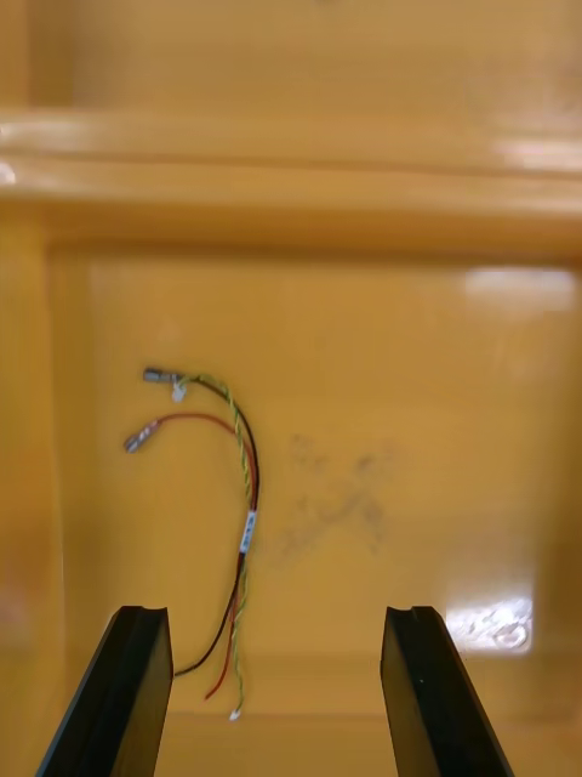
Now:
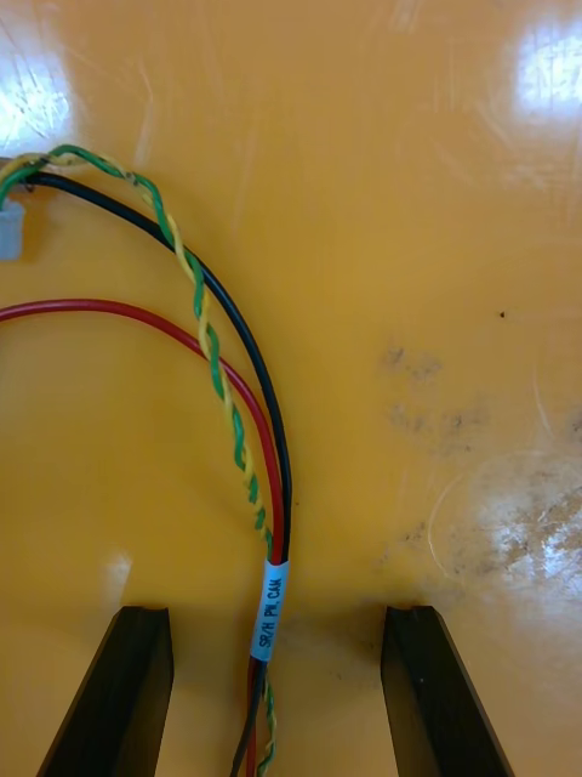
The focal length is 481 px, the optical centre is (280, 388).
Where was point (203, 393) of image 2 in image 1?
[231, 446]
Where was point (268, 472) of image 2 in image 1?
[251, 475]
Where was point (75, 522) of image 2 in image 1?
[180, 491]
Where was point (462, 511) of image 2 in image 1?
[320, 495]
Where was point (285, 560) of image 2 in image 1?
[255, 509]
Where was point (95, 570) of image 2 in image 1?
[184, 510]
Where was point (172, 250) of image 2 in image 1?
[227, 401]
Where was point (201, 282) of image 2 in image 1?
[235, 411]
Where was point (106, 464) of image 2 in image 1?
[195, 469]
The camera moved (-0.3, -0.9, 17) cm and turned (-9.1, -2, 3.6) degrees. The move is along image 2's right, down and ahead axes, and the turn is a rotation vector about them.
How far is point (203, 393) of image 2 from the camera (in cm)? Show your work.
In image 1: (231, 446)
Lens distortion: small
With the camera's turn undone = (231, 446) rotated by (9.1, 2, -3.6) degrees = (250, 372)
Shift in x = 250 - 203 = 47 px
Pixels from centre = 250 - 280 = -30 px
Depth = (focal length × move right - pixels from centre × move ahead) / shift = (481 × (-0.3) - (-30) × 17) / 47 = (-144.3 - (-510)) / 47 = 365.7 / 47 = 7.8 cm
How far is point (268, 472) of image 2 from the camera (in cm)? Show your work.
In image 1: (251, 475)
Lens distortion: small
With the camera's turn undone = (251, 475) rotated by (9.1, 2, -3.6) degrees = (271, 399)
Shift in y = 399 - 472 = -73 px
Pixels from centre = 399 - 388 = 11 px
Depth = (focal length × move down - pixels from centre × move ahead) / shift = (481 × (-0.9) - 11 × 17) / (-73) = (-432.9 - 187) / (-73) = -619.9 / (-73) = 8.5 cm
